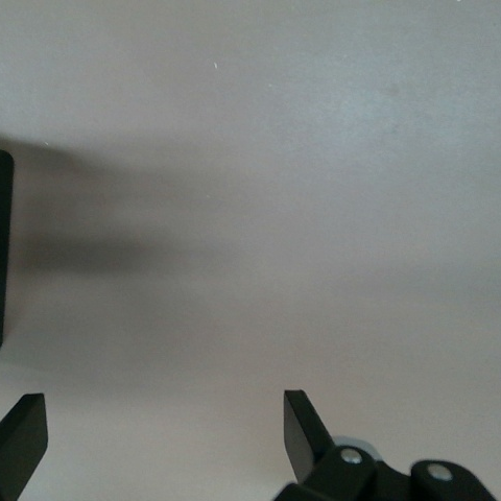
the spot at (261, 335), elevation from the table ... 0.0 cm
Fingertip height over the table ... 24.2 cm
